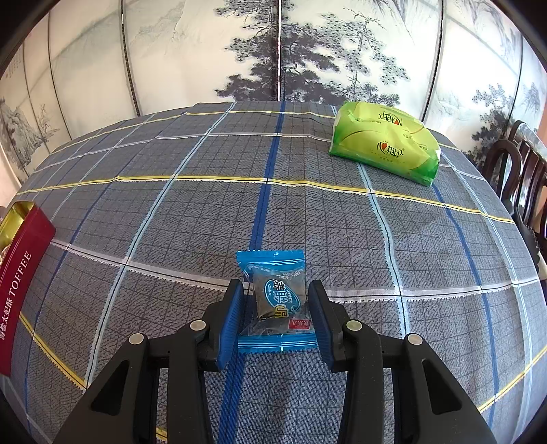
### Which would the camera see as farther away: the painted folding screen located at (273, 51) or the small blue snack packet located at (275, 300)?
The painted folding screen.

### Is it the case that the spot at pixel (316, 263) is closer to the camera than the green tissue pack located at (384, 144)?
Yes.

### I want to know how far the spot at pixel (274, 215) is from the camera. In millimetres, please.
168 millimetres.

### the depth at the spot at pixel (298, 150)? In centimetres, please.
23.7 centimetres.

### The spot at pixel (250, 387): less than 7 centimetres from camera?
No.

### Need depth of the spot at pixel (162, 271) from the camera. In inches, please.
5.3 inches.

